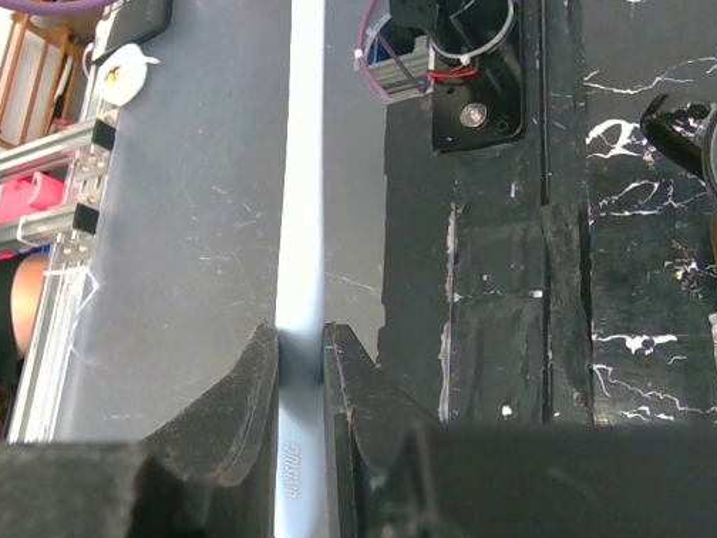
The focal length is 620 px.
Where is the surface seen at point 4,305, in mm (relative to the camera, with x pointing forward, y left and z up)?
(830, 498, -51)

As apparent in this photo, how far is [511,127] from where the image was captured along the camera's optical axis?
0.45 meters

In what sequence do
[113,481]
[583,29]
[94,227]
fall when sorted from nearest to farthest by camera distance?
[113,481]
[583,29]
[94,227]

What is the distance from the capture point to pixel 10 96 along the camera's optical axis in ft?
7.05

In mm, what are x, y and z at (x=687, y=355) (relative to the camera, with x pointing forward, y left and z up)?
(354, -181, -47)

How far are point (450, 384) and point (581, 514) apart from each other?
0.40m

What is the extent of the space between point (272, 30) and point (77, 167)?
0.31m

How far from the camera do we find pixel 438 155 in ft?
1.56

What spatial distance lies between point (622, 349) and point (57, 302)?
1.964 feet

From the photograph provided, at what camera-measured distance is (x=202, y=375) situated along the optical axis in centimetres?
54.2

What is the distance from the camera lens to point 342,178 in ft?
1.70

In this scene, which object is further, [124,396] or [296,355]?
[124,396]

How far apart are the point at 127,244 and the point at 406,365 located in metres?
0.37

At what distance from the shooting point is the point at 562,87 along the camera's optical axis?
440 mm

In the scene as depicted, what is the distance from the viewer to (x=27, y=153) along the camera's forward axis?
2.604 ft

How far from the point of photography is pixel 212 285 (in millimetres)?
565

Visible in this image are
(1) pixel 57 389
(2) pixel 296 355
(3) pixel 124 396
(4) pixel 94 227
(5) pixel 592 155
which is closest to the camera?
(2) pixel 296 355

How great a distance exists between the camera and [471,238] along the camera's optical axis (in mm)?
444

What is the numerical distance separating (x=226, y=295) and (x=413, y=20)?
0.28m

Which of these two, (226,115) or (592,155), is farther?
(226,115)

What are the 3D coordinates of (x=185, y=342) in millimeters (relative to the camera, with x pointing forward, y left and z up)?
(563, 161, -68)

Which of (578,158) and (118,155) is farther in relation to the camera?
(118,155)

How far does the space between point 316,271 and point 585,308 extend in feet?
0.96
